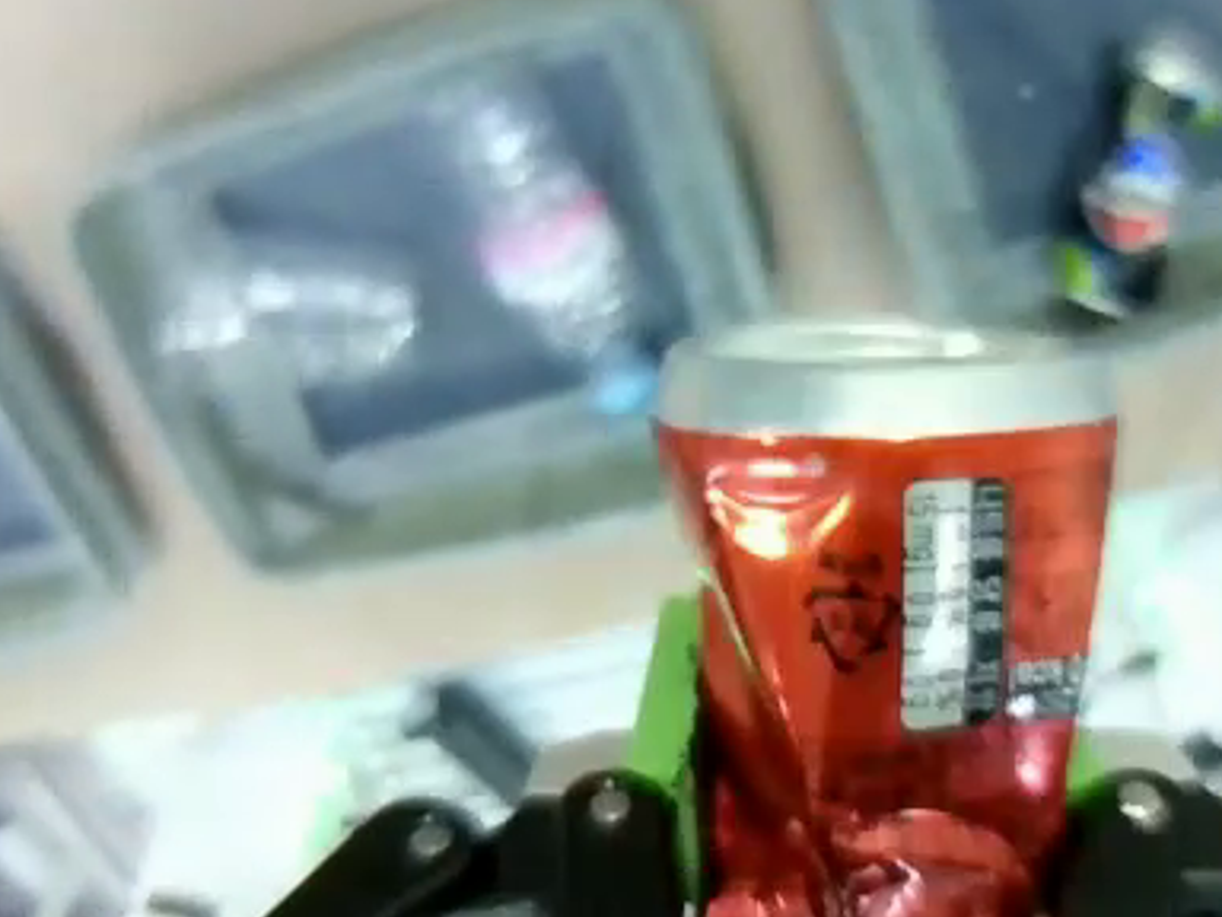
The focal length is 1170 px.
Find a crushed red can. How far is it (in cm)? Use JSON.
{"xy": [892, 482], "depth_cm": 10.1}
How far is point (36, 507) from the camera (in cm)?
59.2
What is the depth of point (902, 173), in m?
0.517
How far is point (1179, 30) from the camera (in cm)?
50.4
